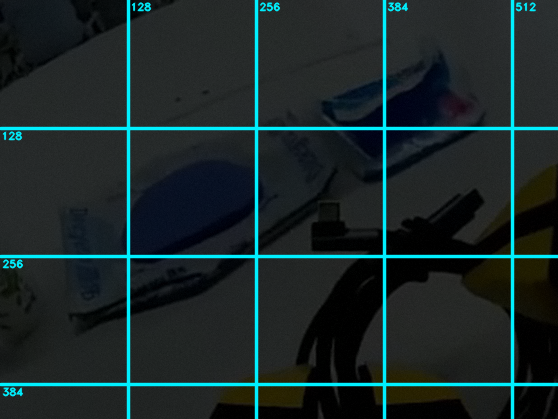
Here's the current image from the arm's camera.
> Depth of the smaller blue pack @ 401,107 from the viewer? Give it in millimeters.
284
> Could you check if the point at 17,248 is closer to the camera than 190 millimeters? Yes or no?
no
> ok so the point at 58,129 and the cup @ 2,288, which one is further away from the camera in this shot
point at 58,129
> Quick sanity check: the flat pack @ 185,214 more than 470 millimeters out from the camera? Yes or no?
no
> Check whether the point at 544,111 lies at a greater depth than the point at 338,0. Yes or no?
no
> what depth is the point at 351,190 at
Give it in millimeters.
271
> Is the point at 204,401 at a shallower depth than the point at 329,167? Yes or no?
yes
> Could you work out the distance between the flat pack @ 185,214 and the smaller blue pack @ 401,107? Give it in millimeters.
184
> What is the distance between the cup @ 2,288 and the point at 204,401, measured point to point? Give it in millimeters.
163
